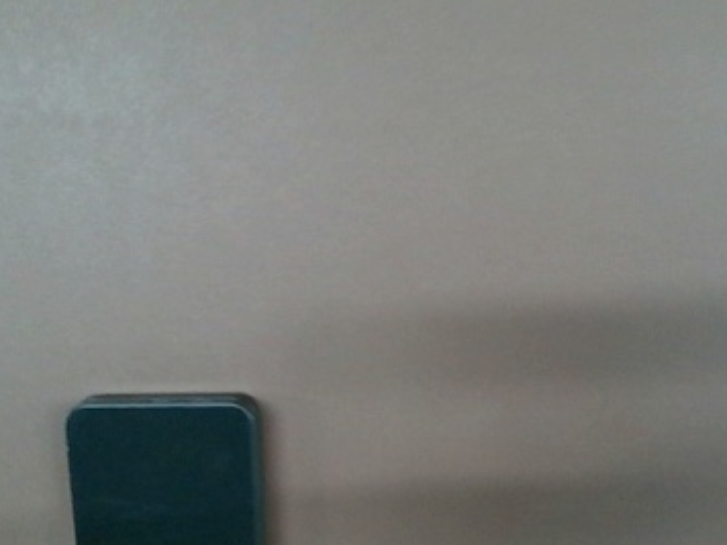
Report the depth value at pixel (670, 54).
Answer: 12 inches.
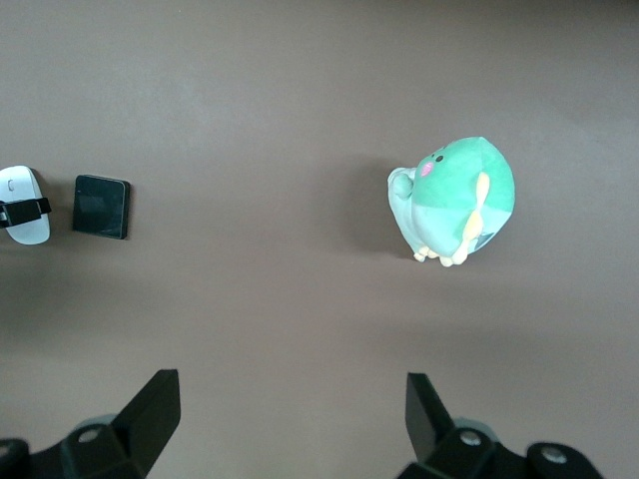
Report the depth value at pixel (338, 254).
Answer: 22 inches.
